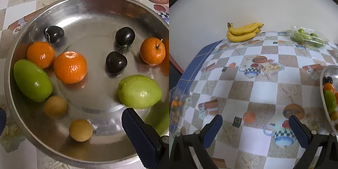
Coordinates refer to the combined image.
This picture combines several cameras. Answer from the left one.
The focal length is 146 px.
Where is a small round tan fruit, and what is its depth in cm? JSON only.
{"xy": [81, 130], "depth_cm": 14.6}
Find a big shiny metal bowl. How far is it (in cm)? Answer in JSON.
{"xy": [111, 16], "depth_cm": 21.3}
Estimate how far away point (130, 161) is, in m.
0.109
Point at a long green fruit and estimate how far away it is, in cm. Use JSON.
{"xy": [32, 80], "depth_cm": 16.1}
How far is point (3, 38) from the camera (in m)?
0.244
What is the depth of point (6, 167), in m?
0.154
